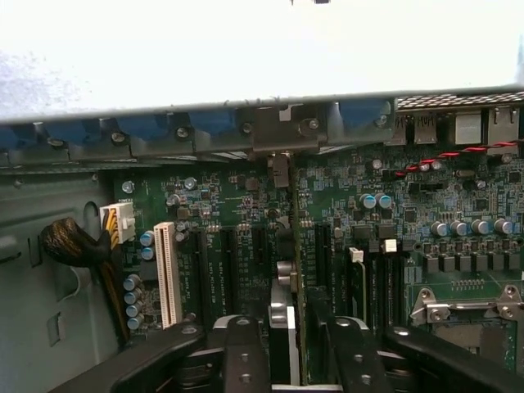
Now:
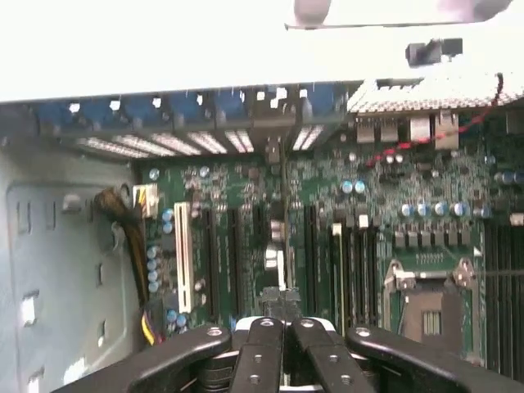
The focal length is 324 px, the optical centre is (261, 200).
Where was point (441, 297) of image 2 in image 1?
[480, 330]
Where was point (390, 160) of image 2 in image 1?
[423, 168]
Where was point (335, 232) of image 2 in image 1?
[355, 260]
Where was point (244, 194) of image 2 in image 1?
[241, 209]
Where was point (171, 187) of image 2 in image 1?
[150, 202]
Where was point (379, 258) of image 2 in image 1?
[406, 285]
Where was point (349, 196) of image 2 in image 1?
[371, 211]
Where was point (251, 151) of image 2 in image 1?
[249, 159]
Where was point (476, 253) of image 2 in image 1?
[522, 278]
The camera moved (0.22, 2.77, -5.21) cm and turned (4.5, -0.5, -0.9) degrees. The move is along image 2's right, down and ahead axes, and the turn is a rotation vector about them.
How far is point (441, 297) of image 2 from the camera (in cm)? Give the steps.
Match in image 1: (480, 330)
Lens distortion: small
Corrected for the turn = (480, 330) rotated by (-4.5, 0.5, 0.9) degrees = (490, 365)
Shift in y = 365 - 297 = 68 px
Pixels from centre = 365 - 200 = 165 px
Depth = (focal length · move down - pixels from centre · move ahead) / shift = (324 · 2.77 - 165 · (-5.21)) / 68 = (897.48 - (-859.65)) / 68 = 1757.13 / 68 = 25.8 cm
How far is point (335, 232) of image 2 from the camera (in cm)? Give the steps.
Match in image 1: (355, 260)
Lens distortion: small
Corrected for the turn = (355, 260) rotated by (-4.5, 0.5, 0.9) degrees = (359, 288)
Shift in y = 288 - 232 = 56 px
Pixels from centre = 288 - 200 = 88 px
Depth = (focal length · move down - pixels from centre · move ahead) / shift = (324 · 2.77 - 88 · (-5.21)) / 56 = (897.48 - (-458.48)) / 56 = 1355.96 / 56 = 24.2 cm
